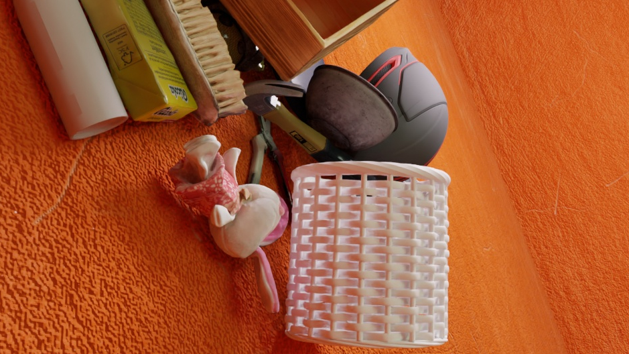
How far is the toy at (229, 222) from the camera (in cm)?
65.2
